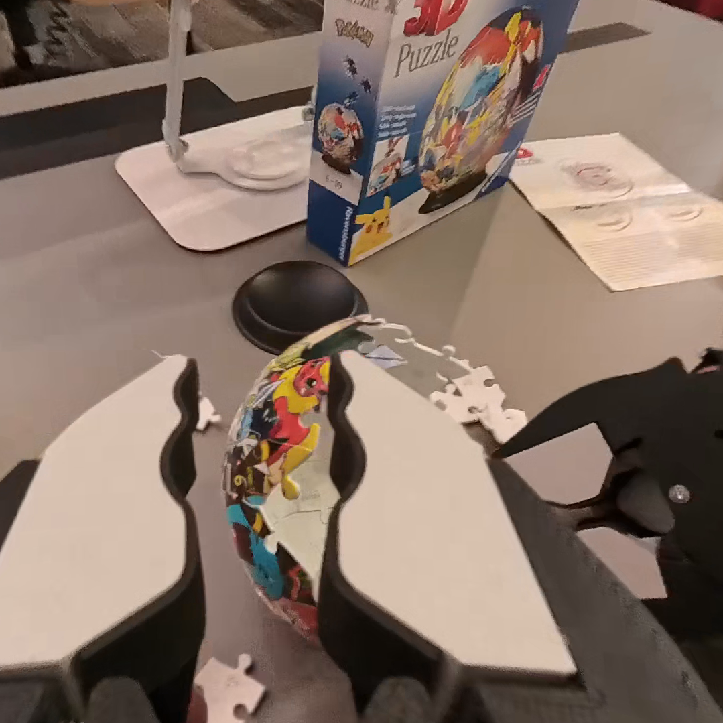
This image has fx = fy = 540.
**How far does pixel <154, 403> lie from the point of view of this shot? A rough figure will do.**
10cm

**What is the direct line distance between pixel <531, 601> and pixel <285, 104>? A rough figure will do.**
59cm

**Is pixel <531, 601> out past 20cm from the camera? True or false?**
False

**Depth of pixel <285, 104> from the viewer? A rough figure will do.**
58cm

